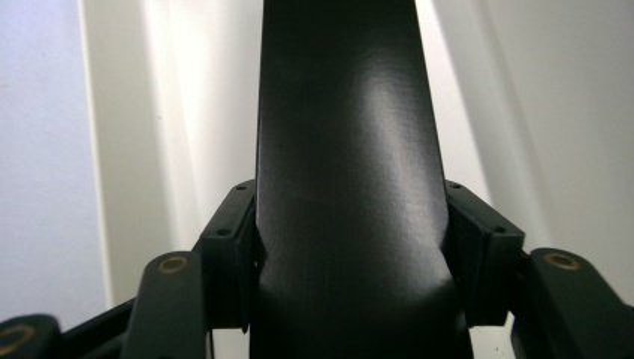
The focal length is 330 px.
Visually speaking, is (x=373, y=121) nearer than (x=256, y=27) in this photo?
Yes

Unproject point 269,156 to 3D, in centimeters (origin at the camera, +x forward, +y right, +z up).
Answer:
(8.4, -1.2, 0.6)

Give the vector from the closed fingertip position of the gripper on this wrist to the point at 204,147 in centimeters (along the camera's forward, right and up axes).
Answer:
(4.7, -6.4, 2.5)

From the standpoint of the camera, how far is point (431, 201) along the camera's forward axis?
8.0 cm

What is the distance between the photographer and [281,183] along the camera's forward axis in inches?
3.22

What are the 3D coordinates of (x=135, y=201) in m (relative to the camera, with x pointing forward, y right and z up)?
(0.139, -0.078, -0.009)

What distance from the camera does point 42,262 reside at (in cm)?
14.5

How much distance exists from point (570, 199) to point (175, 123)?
194mm

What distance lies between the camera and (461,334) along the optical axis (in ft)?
0.228

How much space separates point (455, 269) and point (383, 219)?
0.067 ft

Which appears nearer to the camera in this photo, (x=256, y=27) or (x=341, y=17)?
(x=341, y=17)

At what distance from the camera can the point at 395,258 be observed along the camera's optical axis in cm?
7.4

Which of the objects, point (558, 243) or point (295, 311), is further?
point (558, 243)

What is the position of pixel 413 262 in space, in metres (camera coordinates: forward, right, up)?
(0.074, 0.022, -0.019)

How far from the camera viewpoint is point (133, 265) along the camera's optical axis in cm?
13.1

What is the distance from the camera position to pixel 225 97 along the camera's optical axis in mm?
164

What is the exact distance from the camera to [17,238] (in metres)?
0.146

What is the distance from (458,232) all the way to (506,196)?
11.0cm

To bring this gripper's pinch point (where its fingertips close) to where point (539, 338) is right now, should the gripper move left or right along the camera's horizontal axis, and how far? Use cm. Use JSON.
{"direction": "right", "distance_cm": 3.2}

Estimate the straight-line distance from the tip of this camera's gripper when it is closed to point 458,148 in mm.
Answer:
91

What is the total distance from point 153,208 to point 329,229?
0.103 m

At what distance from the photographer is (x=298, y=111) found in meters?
0.087

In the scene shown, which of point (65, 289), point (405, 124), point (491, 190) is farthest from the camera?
point (491, 190)

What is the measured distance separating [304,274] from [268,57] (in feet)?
0.195

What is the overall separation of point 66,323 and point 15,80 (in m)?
0.119

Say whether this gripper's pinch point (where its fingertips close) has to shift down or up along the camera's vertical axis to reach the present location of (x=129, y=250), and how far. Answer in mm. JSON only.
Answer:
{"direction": "down", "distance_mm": 20}

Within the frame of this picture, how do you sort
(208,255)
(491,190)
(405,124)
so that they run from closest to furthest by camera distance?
(208,255) → (405,124) → (491,190)
